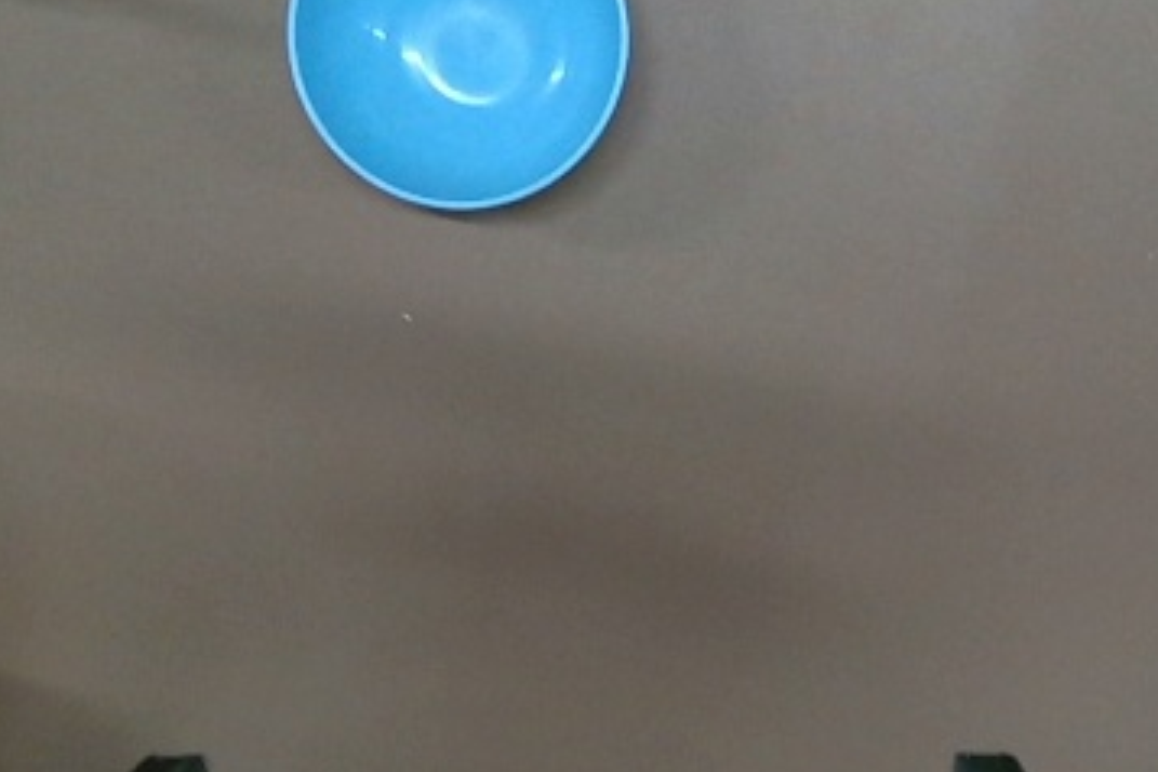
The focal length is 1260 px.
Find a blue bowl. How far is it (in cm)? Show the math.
Location: (455, 14)
Edges: (290, 35), (627, 35)
Apparent size = 627 - 290 = 337 px
Actual size ≈ 13.3 cm
Distance from the camera = focal length · actual size / apparent size = 1260 · 13.3 / 337 = 49.7 cm
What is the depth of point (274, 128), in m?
0.550
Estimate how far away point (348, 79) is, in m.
0.512
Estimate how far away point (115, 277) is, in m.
0.561
